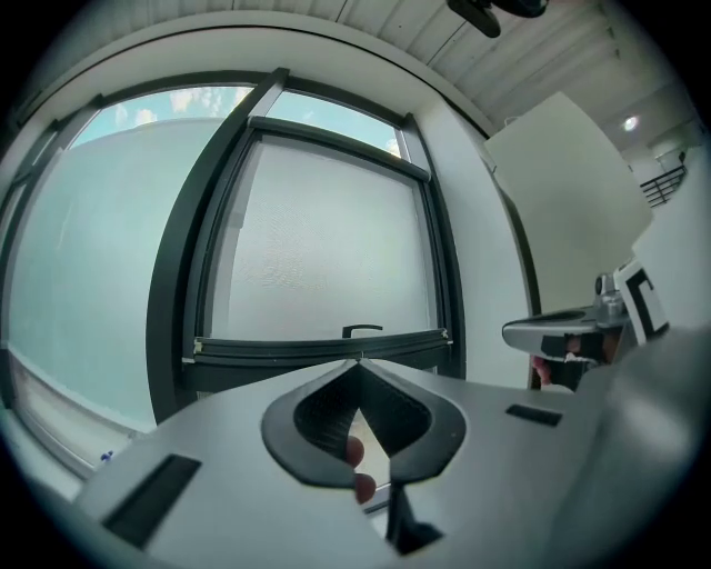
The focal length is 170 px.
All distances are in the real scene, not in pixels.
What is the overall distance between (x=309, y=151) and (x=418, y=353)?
0.900m

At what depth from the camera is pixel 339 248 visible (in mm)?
573

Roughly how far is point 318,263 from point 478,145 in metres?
0.856

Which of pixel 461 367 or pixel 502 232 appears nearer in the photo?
pixel 502 232

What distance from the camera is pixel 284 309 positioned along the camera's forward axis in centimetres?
46.0

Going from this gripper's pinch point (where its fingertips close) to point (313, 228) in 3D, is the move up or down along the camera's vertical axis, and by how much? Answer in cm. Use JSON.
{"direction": "up", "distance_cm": 23.6}

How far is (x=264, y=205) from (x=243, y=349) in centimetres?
44.4

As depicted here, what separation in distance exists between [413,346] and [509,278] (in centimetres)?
40.3

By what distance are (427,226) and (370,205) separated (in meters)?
0.281

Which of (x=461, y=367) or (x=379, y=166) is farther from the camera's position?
(x=379, y=166)

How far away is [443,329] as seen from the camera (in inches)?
23.60

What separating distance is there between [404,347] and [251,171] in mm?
816

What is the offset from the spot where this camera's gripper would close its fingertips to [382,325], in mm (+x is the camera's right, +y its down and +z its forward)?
(85, 100, 473)

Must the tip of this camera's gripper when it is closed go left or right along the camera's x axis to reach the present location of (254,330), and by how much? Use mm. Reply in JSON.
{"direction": "left", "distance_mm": 289}

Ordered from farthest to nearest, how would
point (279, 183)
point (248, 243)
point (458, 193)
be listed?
point (458, 193), point (279, 183), point (248, 243)

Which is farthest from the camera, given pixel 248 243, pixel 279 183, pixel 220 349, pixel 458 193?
pixel 458 193

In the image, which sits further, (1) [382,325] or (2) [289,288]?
(1) [382,325]

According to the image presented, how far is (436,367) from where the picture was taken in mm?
643

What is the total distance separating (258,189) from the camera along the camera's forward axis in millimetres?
486

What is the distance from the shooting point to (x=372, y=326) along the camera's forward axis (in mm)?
516

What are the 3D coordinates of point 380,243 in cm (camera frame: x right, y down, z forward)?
(9.4, -15.2, 65.2)

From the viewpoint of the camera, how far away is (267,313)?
0.437 metres

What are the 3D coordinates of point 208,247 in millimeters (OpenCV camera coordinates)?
(-375, -88, 338)

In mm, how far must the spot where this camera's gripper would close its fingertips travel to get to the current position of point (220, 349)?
402

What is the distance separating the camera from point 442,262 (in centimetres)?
65.5

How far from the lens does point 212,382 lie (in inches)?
11.36

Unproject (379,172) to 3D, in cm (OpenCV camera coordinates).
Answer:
(10.9, -52.4, 71.8)
